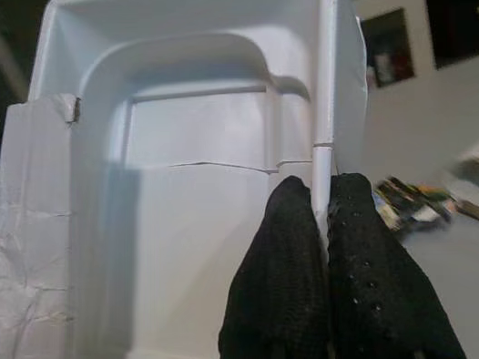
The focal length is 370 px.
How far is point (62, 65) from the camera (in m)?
0.126
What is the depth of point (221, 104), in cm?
13.5
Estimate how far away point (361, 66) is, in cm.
11.4
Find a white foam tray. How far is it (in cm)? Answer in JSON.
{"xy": [215, 76], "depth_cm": 13.5}
